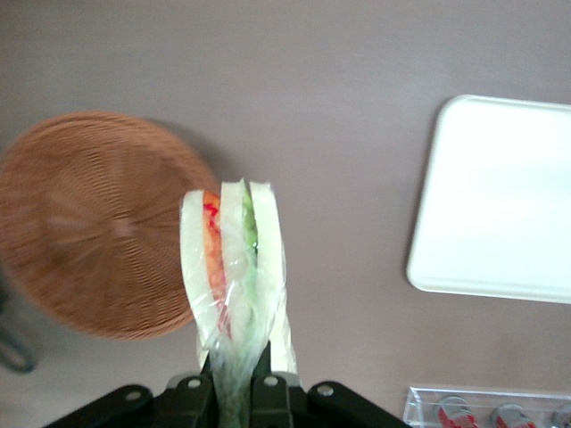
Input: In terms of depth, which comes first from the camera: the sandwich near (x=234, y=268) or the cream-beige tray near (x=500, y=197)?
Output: The sandwich
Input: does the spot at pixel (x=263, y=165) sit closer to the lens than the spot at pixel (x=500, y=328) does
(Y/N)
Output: Y
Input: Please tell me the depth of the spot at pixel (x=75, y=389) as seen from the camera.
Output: Roughly 54.5 cm
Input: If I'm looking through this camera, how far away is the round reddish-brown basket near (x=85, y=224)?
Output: Roughly 45.6 cm
